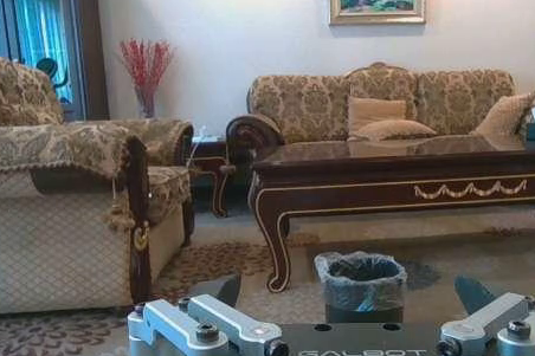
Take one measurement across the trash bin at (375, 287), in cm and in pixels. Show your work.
Real size ≈ 21.0 cm
Opposite edges: (323, 287), (404, 287)
Size in the image = 404 - 323 = 81 px
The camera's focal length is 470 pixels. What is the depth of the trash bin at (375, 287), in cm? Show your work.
Distance = focal length * real size / size in the image = 470 * 21.0 / 81 = 121.9 cm
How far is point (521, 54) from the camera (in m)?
3.965
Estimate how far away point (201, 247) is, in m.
2.471
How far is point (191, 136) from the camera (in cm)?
251.8
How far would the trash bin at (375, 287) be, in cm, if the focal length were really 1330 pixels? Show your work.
Distance = focal length * real size / size in the image = 1330 * 21.0 / 81 = 344.8 cm
